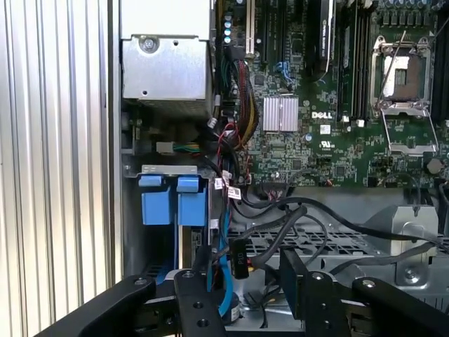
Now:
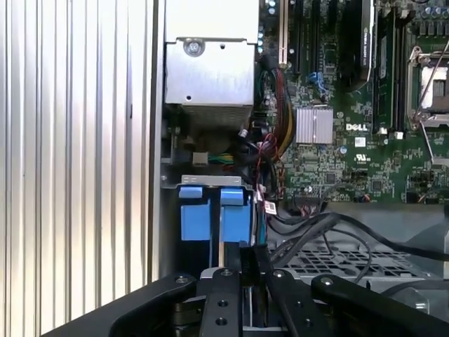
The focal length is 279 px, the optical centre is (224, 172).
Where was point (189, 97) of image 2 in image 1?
[145, 92]
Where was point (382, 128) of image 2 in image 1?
[344, 116]
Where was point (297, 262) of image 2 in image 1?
[263, 243]
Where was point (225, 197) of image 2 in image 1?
[181, 185]
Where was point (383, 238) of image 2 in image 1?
[344, 220]
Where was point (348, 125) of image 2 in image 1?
[313, 113]
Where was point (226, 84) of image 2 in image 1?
[179, 79]
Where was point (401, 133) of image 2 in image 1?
[362, 121]
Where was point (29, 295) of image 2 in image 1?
[13, 278]
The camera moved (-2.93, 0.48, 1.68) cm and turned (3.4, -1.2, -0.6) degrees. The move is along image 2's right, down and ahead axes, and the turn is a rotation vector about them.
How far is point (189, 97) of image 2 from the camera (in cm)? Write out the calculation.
Match in image 1: (145, 92)
Lens distortion: small
Corrected for the turn = (145, 92) rotated by (-3.4, 1.2, 0.6) degrees = (153, 109)
Disparity in x = 153 - 189 = -36 px
Pixels from centre = 153 - 224 = -71 px
Depth = (focal length × move right - pixels from centre × move ahead) / disparity = (279 × (-2.93) - (-71) × 1.68) / (-36) = (-817.47 - (-119.28)) / (-36) = -698.19 / (-36) = 19.4 cm
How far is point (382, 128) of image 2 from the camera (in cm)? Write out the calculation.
Match in image 1: (344, 116)
Lens distortion: small
Corrected for the turn = (344, 116) rotated by (-3.4, 1.2, 0.6) degrees = (350, 134)
Disparity in x = 350 - 382 = -32 px
Pixels from centre = 350 - 224 = 126 px
Depth = (focal length × move right - pixels from centre × move ahead) / disparity = (279 × (-2.93) - 126 × 1.68) / (-32) = (-817.47 - 211.68) / (-32) = -1029.15 / (-32) = 32.2 cm
